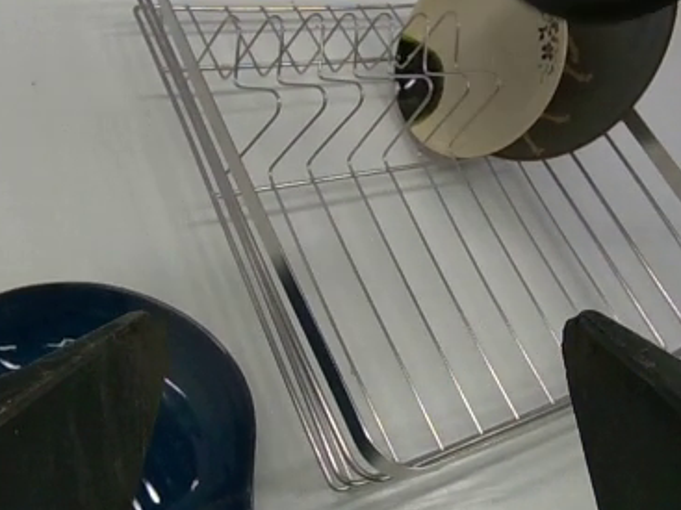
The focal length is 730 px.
Between point (479, 177) and point (295, 471), the one lying at greater depth is point (479, 177).
As the crow flies, point (396, 86) to point (633, 145) is 9.8 in.
From where the picture was taken, point (657, 217) is about 24.7 in away.
distance from point (479, 177) to point (295, 471) is roughly 11.3 in
